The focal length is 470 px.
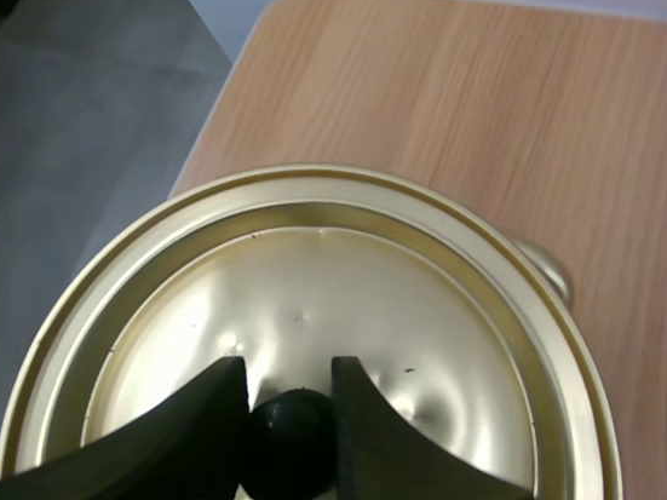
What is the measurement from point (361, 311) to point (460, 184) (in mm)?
162

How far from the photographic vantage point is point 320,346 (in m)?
0.144

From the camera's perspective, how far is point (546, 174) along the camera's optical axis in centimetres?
27.0

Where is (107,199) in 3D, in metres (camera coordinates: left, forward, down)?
(0.626, 1.308, -0.141)

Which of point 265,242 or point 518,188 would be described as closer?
point 265,242

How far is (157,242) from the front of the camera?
0.149 m

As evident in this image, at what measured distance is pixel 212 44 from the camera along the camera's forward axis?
54.74 inches

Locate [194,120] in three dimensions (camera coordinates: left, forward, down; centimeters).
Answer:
(38.9, 132.3, -36.2)

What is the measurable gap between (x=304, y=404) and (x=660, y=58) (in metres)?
0.299

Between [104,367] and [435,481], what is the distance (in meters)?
0.120

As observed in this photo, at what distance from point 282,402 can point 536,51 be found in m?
0.284

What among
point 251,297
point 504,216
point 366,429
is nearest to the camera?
point 366,429

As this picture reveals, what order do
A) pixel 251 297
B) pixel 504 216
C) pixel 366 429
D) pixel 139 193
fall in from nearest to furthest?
pixel 366 429 → pixel 251 297 → pixel 504 216 → pixel 139 193

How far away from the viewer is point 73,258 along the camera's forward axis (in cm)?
126.7

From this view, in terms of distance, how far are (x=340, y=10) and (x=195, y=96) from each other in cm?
110.5

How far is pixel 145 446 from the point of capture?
7.4 cm

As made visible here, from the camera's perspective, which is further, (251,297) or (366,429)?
(251,297)

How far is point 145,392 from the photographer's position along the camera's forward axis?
145 millimetres

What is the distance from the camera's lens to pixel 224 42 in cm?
48.5

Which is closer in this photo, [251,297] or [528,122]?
[251,297]

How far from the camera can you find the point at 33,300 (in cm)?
125.2

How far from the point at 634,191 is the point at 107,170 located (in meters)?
1.368

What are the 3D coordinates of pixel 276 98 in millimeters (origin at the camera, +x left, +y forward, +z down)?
(41, 338, -108)
